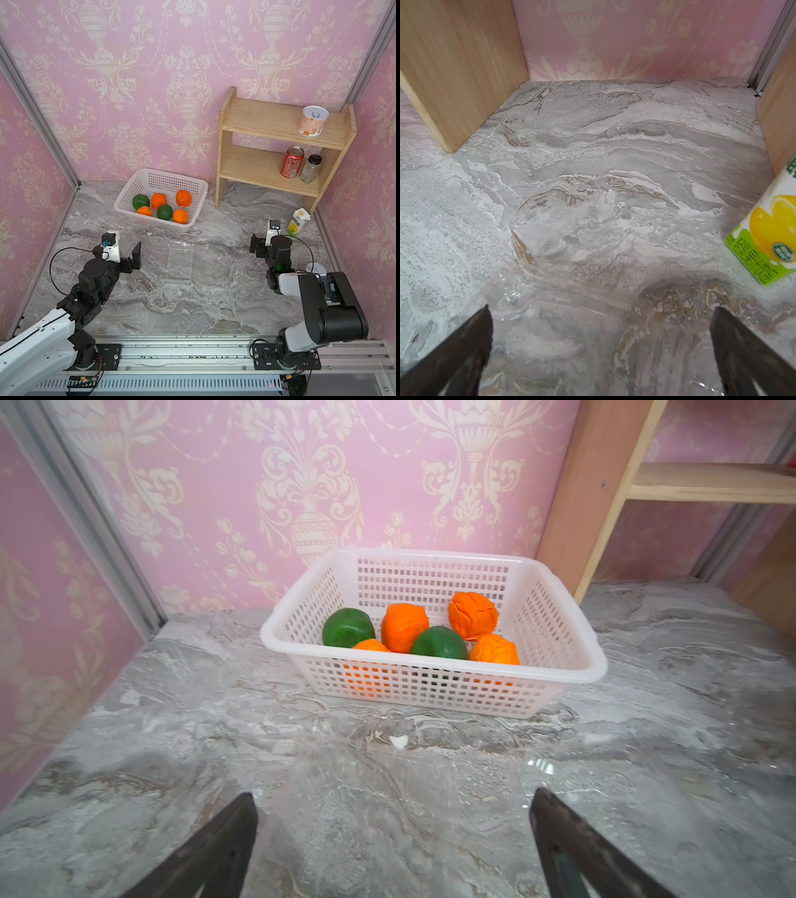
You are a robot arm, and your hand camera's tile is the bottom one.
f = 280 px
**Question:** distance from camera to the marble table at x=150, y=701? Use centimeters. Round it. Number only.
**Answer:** 36

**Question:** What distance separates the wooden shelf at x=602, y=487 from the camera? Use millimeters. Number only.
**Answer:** 364

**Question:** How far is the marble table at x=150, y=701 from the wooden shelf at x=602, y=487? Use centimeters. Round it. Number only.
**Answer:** 65

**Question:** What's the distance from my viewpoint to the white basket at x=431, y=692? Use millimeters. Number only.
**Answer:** 318

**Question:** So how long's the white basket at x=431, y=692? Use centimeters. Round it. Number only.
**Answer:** 35

